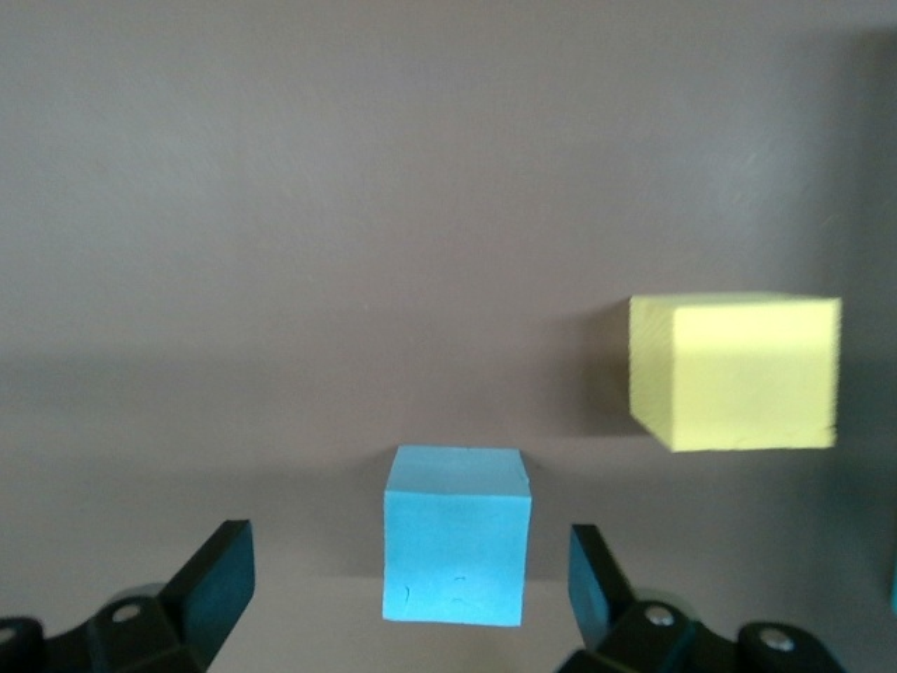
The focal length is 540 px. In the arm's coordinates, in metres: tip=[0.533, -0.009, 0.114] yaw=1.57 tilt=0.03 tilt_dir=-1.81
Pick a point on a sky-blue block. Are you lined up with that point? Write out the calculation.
Sky-blue block: pixel (456, 504)
Spot straight below the gripper: (434, 432)
Offset right in the image ≈ 0.012 m
Offset up in the image ≈ -0.014 m
Image right, in the arm's axes = (cos(yaw), sin(yaw)) = (cos(1.57), sin(1.57)) = (0.001, 1.000)
Image up, in the arm's axes = (-sin(yaw), cos(yaw)) = (-1.000, 0.001)
Move = offset right * image right + offset up * image up = 0.012 * (0.001, 1.000) + (-0.014) * (-1.000, 0.001) = (0.014, 0.012) m
New position = tip + move = (0.533, -0.009) + (0.014, 0.012) = (0.547, 0.003) m
Distance to move = sqrt(0.014^2 + 0.012^2) = 0.018 m
Lined up (within 0.02 m)? 0.018 < 0.02, so yes
